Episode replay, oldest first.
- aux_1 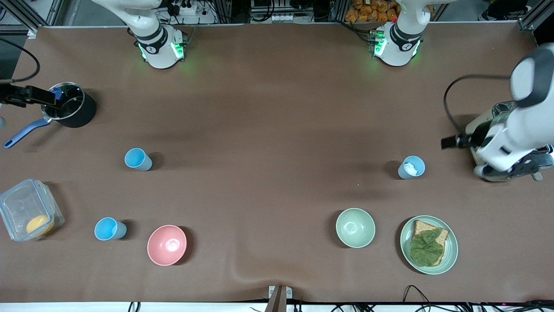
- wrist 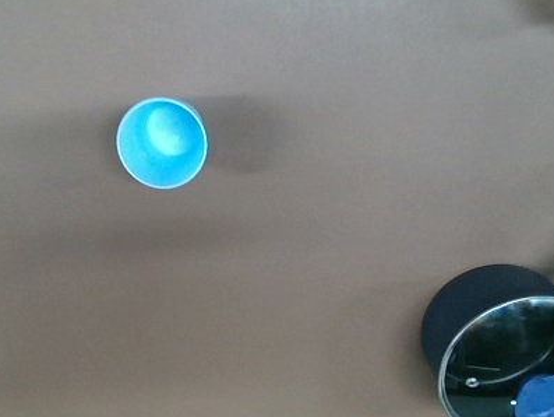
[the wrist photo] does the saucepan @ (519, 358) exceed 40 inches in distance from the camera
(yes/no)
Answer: no
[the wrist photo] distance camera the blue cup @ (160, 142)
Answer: 21 inches
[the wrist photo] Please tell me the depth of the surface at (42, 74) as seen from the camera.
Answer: 20 inches
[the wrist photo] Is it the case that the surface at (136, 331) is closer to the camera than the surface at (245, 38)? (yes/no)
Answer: no
